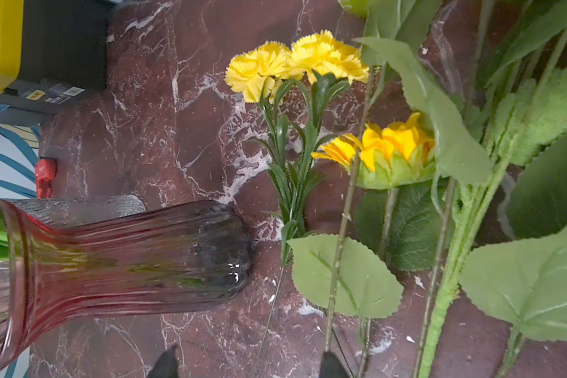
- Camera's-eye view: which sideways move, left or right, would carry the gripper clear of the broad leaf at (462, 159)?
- left
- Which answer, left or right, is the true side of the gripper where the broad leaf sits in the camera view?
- right
